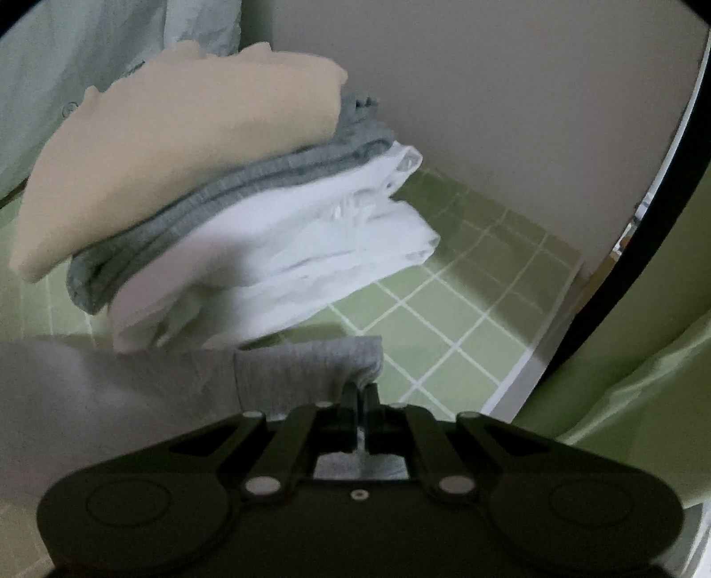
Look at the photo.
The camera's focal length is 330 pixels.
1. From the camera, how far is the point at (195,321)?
approx. 0.161 m
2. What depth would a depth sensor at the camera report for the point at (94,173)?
approx. 0.097 m
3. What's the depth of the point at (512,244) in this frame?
approx. 0.260 m
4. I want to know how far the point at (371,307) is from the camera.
approx. 0.206 m
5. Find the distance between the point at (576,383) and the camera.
approx. 0.186 m
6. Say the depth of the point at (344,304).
approx. 0.205 m
